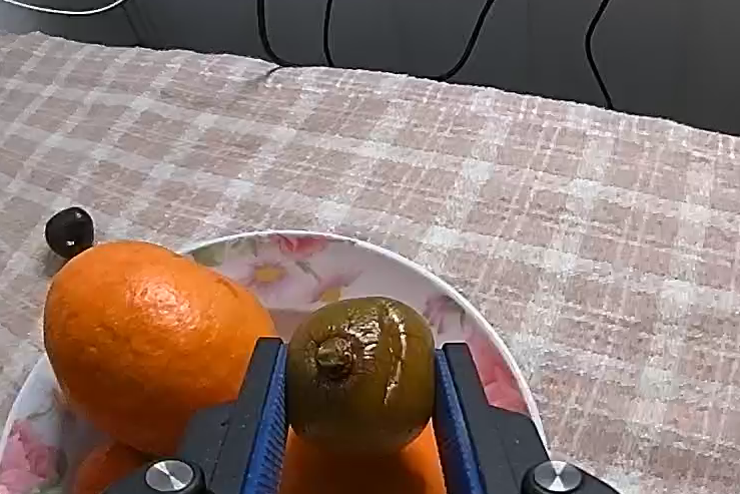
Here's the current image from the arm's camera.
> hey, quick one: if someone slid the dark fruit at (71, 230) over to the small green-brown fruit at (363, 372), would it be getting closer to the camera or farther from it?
Closer.
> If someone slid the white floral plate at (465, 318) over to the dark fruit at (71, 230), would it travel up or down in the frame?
Up.
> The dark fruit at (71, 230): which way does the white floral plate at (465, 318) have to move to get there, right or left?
Left.
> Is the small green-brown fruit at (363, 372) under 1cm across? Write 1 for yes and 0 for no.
0
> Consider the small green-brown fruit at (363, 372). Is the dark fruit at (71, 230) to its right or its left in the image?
Left.
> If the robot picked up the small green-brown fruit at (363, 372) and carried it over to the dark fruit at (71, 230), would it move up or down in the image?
Up.
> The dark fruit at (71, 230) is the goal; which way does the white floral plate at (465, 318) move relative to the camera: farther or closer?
Farther.
